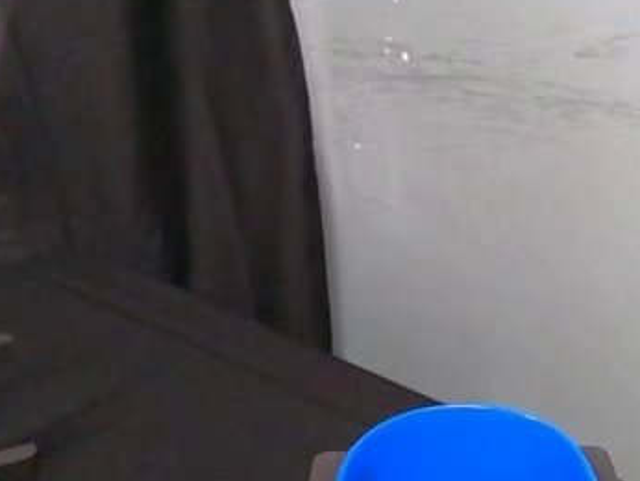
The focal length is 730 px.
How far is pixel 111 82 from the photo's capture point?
82.3 cm

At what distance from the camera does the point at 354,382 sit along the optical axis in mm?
534

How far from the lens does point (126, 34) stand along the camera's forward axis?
818mm

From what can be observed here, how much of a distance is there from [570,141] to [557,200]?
6.3 centimetres

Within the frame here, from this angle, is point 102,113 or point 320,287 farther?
point 320,287

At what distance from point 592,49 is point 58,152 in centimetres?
55.9

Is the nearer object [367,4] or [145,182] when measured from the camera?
[367,4]

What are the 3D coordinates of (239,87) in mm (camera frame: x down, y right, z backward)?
(-176, -90, -865)

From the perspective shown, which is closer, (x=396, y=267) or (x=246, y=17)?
(x=246, y=17)

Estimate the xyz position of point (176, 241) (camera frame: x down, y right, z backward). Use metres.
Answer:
(0.002, -0.169, -0.907)

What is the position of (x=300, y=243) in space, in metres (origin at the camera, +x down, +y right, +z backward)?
(0.004, -0.022, -0.919)

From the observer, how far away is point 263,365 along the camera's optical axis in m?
0.573

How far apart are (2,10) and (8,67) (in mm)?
55

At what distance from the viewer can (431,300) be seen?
876 mm

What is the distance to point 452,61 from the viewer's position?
29.39 inches

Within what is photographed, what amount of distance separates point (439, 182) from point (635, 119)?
0.243 metres

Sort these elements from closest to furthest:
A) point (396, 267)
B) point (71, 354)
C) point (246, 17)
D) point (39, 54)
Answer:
1. point (71, 354)
2. point (39, 54)
3. point (246, 17)
4. point (396, 267)

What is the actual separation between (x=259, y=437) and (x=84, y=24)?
515 mm

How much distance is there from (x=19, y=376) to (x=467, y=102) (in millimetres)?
483

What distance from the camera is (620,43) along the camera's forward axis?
0.608 metres

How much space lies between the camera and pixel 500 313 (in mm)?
804

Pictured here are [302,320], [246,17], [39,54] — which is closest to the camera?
[39,54]

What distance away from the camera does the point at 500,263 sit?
78.2cm
